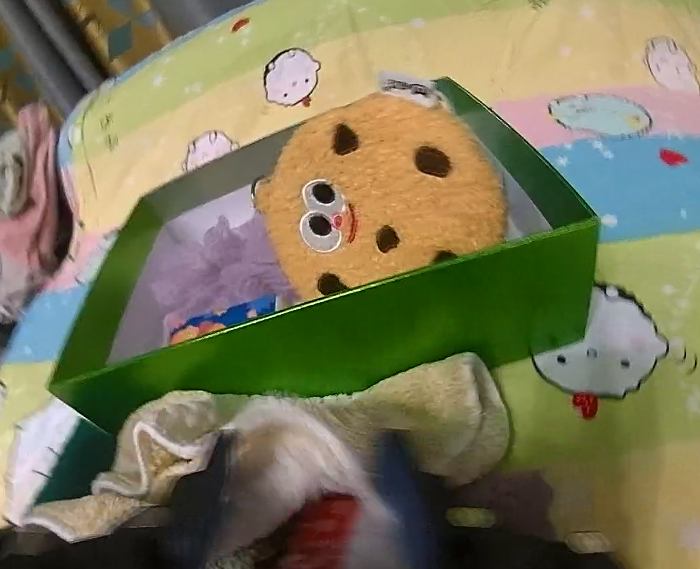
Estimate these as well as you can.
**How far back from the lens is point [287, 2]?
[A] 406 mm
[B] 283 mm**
A

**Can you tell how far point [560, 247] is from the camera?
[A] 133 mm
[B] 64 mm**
A

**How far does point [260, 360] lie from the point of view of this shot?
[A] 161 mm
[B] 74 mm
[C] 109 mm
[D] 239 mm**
A

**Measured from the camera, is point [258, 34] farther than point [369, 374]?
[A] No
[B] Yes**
B

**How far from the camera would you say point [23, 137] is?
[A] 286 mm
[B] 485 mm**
B

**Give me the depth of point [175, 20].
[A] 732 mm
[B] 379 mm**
A

